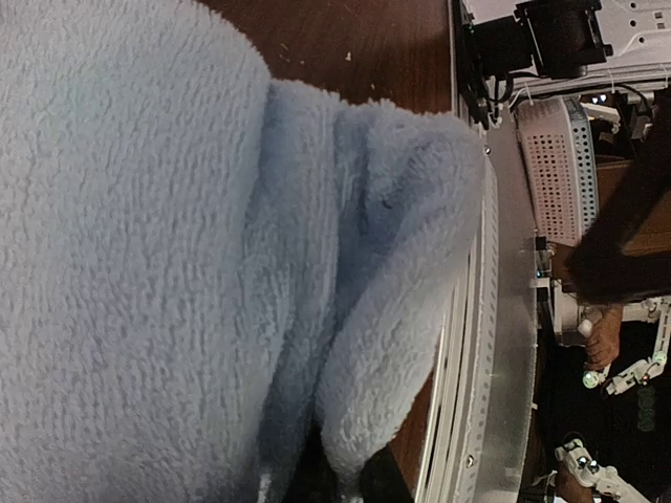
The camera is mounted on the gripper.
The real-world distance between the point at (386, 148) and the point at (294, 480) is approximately 8.1 cm.
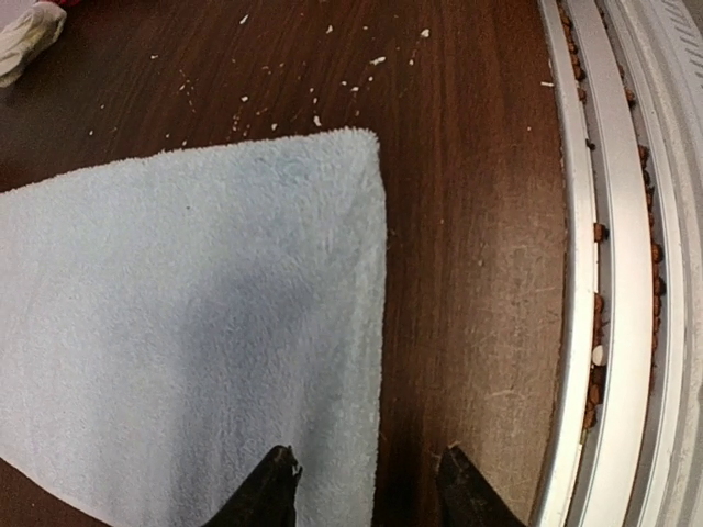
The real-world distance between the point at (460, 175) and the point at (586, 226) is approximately 5.7 cm.
